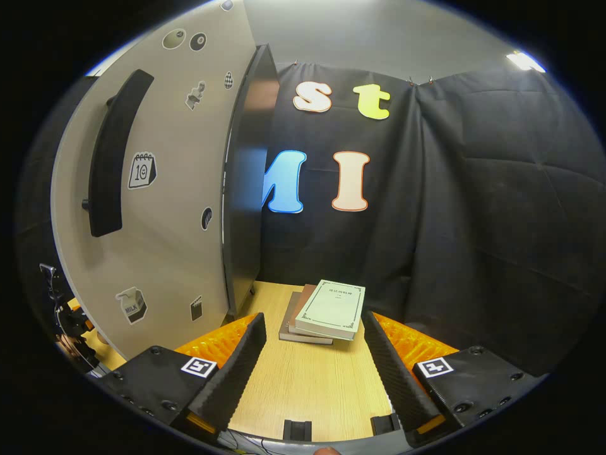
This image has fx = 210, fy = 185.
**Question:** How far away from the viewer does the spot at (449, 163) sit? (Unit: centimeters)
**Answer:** 58cm

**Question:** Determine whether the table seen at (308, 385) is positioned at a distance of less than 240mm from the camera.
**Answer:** No

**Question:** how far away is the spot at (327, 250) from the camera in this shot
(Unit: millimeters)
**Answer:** 828mm

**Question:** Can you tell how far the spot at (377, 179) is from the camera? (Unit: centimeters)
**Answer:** 78cm

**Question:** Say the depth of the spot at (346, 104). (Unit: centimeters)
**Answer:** 75cm

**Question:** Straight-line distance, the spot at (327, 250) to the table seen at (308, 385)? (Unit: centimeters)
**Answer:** 60cm

